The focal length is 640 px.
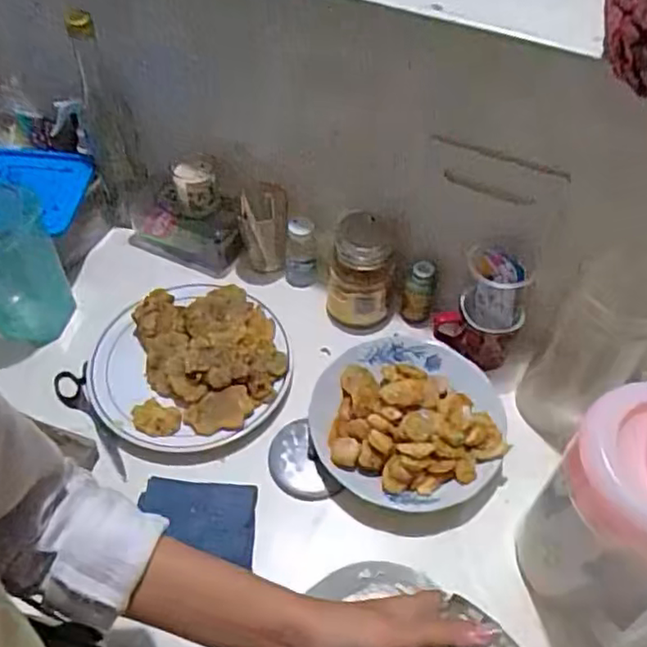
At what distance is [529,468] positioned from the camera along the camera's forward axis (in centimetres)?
67.3

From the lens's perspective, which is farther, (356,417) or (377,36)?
(356,417)

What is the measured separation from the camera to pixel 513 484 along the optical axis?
67.2 centimetres

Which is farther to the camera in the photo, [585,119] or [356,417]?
[356,417]

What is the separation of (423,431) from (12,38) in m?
0.646

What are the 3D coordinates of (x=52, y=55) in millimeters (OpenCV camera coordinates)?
(-311, -308, 739)

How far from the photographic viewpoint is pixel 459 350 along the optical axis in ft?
2.407

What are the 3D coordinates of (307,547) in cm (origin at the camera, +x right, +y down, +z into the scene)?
(-1.6, 22.0, 63.3)

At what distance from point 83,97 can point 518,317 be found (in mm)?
564

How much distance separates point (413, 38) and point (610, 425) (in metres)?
0.342

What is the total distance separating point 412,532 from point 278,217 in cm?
38.4

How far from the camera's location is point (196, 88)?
704mm

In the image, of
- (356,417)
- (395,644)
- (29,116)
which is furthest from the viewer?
(29,116)

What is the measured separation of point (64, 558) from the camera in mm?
383

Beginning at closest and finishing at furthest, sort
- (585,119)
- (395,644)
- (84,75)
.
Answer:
(395,644)
(585,119)
(84,75)

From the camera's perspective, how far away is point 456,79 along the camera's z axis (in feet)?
1.795

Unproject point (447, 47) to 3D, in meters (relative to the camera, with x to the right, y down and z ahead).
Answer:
(0.101, -0.225, 0.524)

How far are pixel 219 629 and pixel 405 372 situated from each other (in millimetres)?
361

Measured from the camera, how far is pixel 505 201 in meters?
0.636

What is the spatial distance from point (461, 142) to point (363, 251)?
5.99 inches

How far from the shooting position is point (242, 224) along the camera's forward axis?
2.521ft

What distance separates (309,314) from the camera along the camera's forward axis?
0.823 m

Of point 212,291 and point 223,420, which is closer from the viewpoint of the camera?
point 223,420
